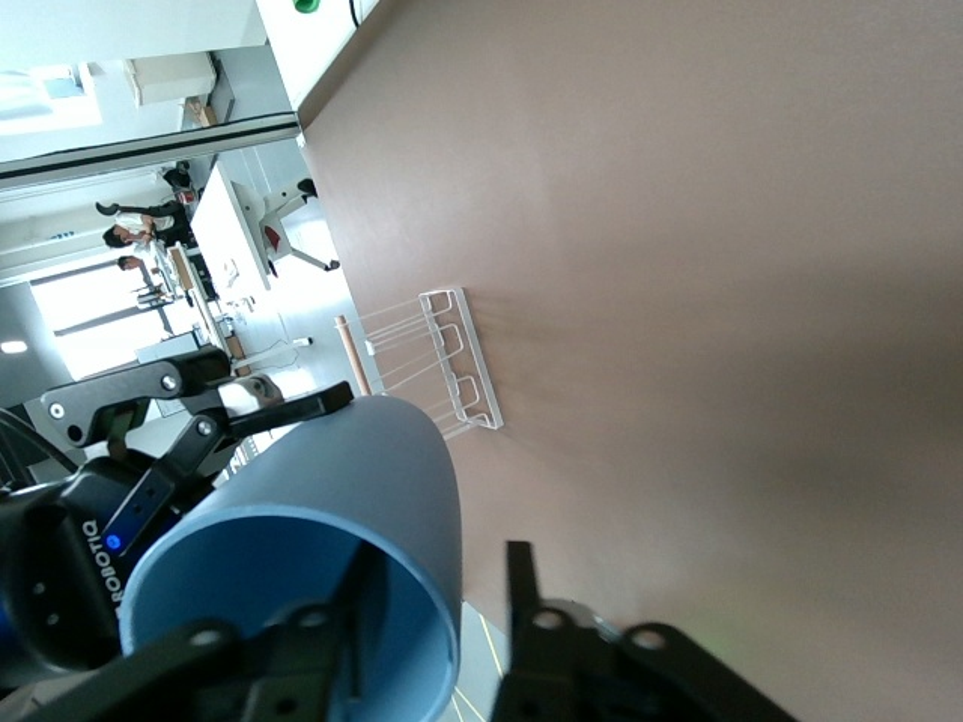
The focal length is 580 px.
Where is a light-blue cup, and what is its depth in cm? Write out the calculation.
Position in the image: (363, 473)
Endpoints: (140, 559), (461, 559)
Apparent size = 461 − 140 = 321 px
True size ≈ 7.9 cm
Distance = focal length × true size / apparent size = 580 × 7.9 / 321 = 14.3 cm
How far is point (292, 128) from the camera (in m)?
1.20
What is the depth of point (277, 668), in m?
0.10
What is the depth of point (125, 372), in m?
0.26
